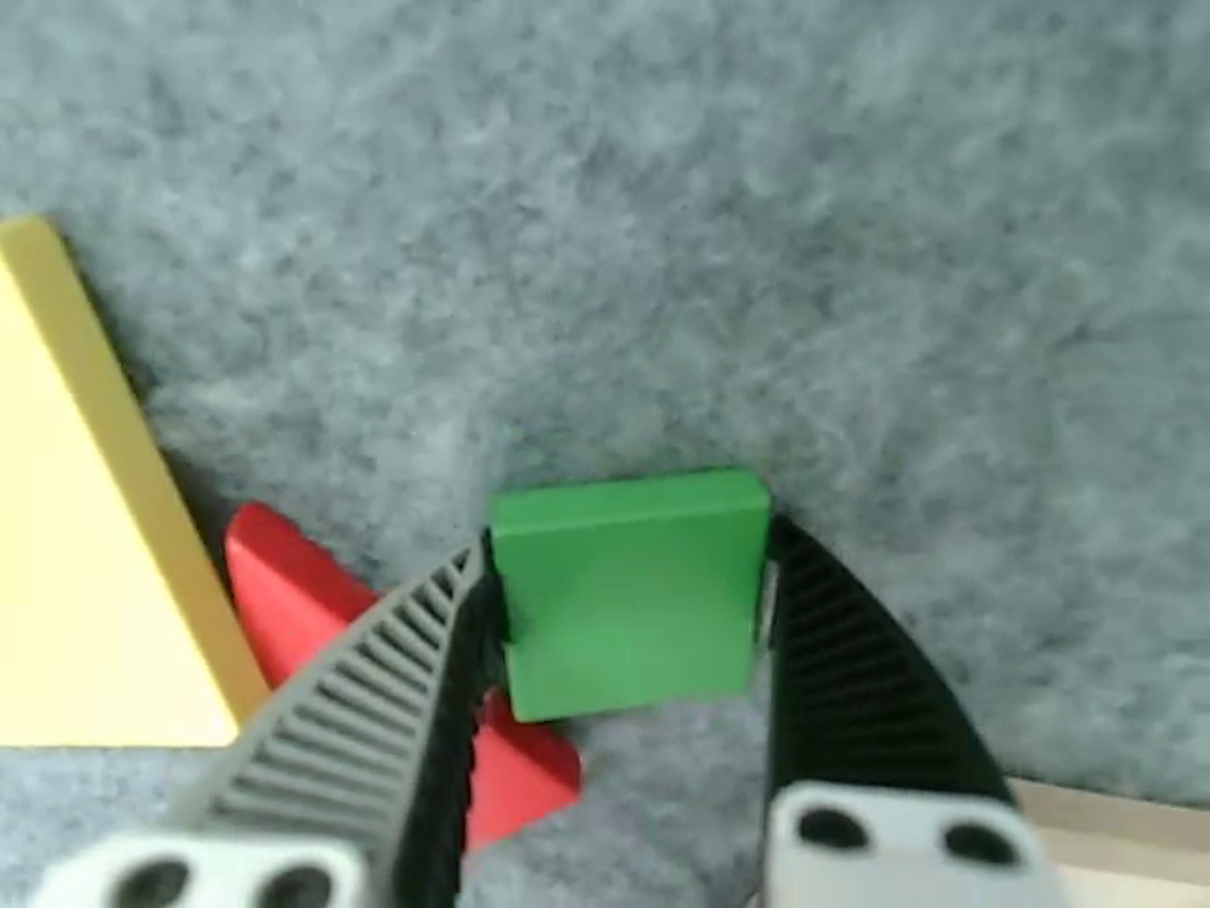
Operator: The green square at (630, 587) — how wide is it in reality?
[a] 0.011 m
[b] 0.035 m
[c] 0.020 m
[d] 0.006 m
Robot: b
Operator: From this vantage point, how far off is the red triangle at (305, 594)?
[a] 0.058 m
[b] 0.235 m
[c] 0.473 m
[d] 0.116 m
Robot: d
